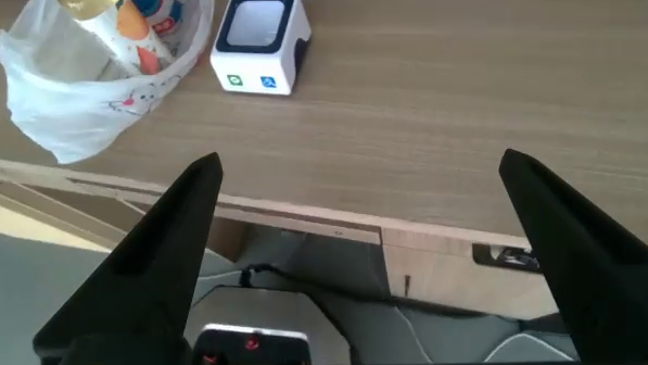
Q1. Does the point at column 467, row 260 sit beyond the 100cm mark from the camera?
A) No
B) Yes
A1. A

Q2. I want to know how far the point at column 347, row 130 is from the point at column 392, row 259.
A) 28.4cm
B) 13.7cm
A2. A

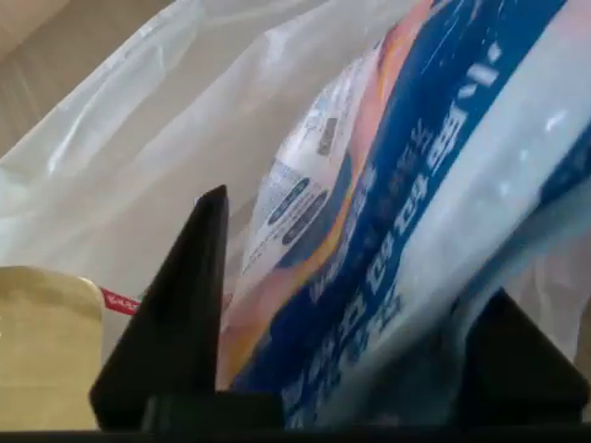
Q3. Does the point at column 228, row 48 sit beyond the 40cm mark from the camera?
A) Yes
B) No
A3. B

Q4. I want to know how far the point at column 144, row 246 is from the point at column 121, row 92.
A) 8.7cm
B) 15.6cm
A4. A

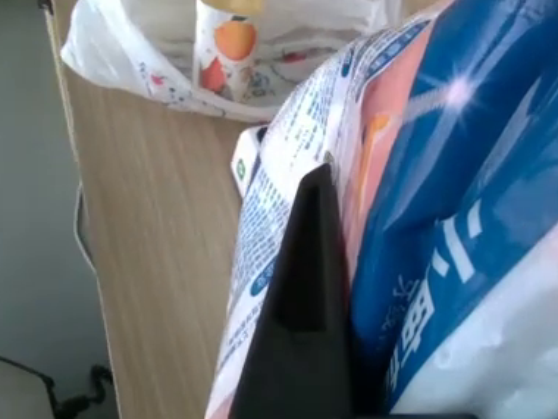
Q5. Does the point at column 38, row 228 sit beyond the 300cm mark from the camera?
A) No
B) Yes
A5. A

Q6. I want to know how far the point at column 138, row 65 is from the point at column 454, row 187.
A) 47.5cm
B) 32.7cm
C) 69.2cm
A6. A

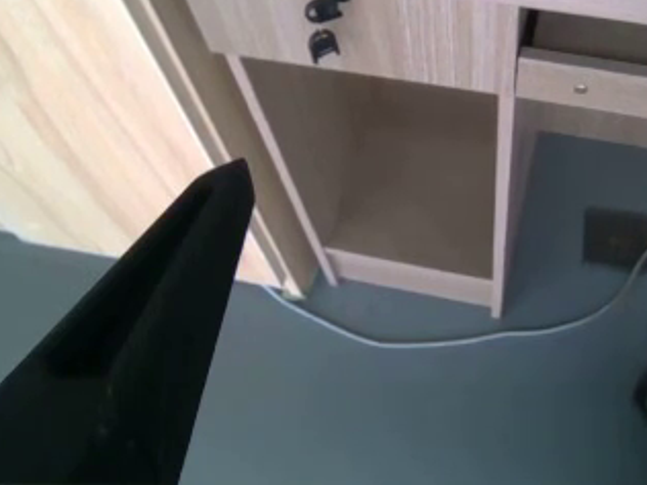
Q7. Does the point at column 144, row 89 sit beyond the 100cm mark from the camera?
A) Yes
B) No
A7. B

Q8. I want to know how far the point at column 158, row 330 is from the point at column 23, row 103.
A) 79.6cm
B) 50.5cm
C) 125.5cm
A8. A

